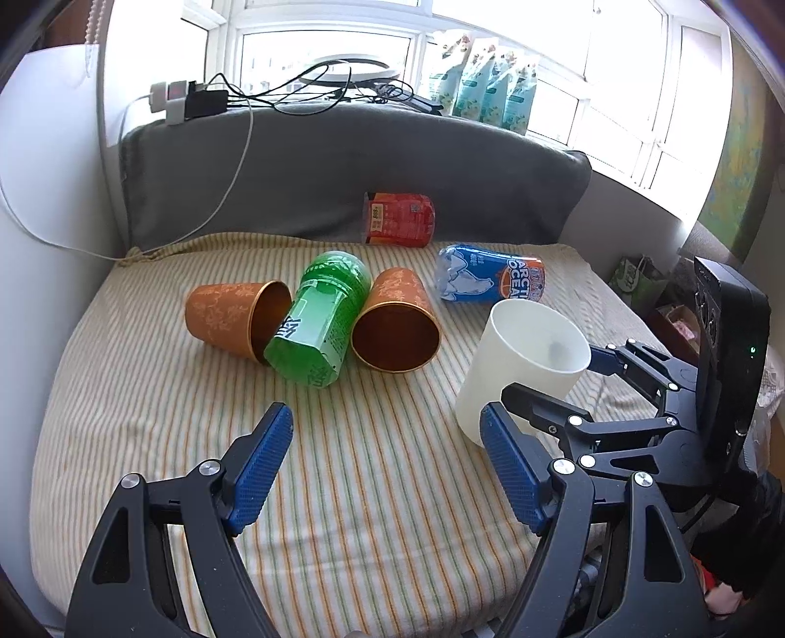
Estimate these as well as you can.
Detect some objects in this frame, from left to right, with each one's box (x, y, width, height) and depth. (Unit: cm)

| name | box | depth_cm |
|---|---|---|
| black power adapter | [184, 89, 45, 31] | 27.7 |
| brown patterned cup | [185, 281, 107, 84] | 20.8 |
| green plastic bottle | [264, 251, 107, 137] | 20.6 |
| brown patterned cup | [351, 267, 90, 106] | 27.3 |
| green white pouch | [501, 62, 36, 72] | 49.5 |
| green bag | [609, 256, 59, 61] | 60.3 |

